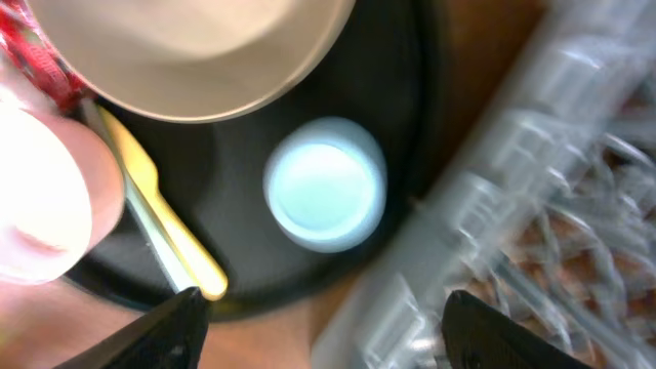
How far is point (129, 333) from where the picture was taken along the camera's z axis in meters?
0.07

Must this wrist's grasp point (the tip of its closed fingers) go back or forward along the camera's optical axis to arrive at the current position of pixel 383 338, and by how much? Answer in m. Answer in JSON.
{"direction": "forward", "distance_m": 0.086}

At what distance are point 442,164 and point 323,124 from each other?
92 millimetres

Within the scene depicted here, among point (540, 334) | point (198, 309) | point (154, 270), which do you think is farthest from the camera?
point (154, 270)

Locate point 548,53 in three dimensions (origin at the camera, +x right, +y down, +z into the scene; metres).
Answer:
(0.121, -0.070, 0.177)

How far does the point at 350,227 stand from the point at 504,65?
16.5cm

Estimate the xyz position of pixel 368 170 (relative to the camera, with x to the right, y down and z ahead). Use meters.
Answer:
(0.021, -0.006, 0.164)

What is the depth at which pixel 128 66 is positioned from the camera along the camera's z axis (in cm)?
23.2

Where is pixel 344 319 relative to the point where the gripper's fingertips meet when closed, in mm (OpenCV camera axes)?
(16, 77, 178)

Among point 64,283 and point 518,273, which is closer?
point 518,273

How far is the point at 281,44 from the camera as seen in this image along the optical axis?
0.23 m

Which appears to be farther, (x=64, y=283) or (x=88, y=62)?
(x=64, y=283)

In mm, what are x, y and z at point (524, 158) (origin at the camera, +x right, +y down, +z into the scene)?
(103, -13, 172)

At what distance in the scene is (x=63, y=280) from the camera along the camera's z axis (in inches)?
11.37

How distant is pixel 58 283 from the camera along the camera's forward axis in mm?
290

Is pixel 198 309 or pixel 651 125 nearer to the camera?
pixel 198 309

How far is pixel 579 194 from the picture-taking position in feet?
0.74

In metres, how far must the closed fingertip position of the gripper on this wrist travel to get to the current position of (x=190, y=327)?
0.04

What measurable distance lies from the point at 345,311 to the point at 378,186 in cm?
14.6

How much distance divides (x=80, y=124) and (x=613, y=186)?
14.53 inches

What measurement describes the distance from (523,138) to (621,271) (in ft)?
0.48

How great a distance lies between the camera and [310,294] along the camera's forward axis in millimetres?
261

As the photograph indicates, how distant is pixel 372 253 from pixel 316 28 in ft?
0.54

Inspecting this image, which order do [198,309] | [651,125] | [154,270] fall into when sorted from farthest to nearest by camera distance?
[154,270], [651,125], [198,309]

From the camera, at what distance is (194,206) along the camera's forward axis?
266 millimetres

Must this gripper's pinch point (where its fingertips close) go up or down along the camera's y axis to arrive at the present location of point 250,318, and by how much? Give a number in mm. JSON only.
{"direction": "down", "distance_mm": 73}

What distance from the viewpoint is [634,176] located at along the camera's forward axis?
220mm
